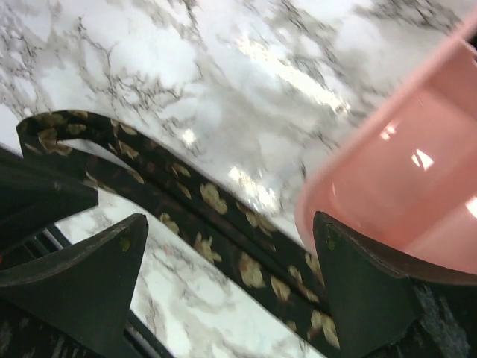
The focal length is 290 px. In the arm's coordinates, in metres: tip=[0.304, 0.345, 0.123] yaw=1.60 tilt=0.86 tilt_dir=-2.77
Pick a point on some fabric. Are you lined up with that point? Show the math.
Fabric: pixel (270, 266)
Going straight down, the gripper lands at: (278, 194)
Gap right in the picture: about -0.007 m
Gap up in the picture: about -0.063 m
Picture right, in the arm's axes = (cos(yaw), sin(yaw)) = (cos(1.60), sin(1.60)) = (-0.029, 1.000)
Picture up, in the arm's axes = (-sin(yaw), cos(yaw)) = (-1.000, -0.029)
Move = gap right * picture right + gap up * picture up = -0.007 * (-0.029, 1.000) + (-0.063) * (-1.000, -0.029) = (0.063, -0.005) m
Goal = tip + move = (0.304, 0.345) + (0.063, -0.005) = (0.367, 0.340) m
Length of the move = sqrt(0.063^2 + (-0.005)^2) = 0.063 m
Lined up (within 0.02 m)? 0.063 >= 0.02, so no
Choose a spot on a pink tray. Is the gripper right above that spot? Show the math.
Pink tray: pixel (399, 184)
Going straight down, the gripper lands at: (278, 194)
Gap right in the picture: about 0.091 m
Gap up in the picture: about 0.010 m
Picture right, in the arm's axes = (cos(yaw), sin(yaw)) = (cos(1.60), sin(1.60)) = (-0.029, 1.000)
Picture up, in the arm's axes = (-sin(yaw), cos(yaw)) = (-1.000, -0.029)
Move = gap right * picture right + gap up * picture up = 0.091 * (-0.029, 1.000) + 0.010 * (-1.000, -0.029) = (-0.013, 0.091) m
Goal = tip + move = (0.304, 0.345) + (-0.013, 0.091) = (0.291, 0.436) m
Length of the move = sqrt((-0.013)^2 + 0.091^2) = 0.092 m
Lined up (within 0.02 m)? 0.092 >= 0.02, so no
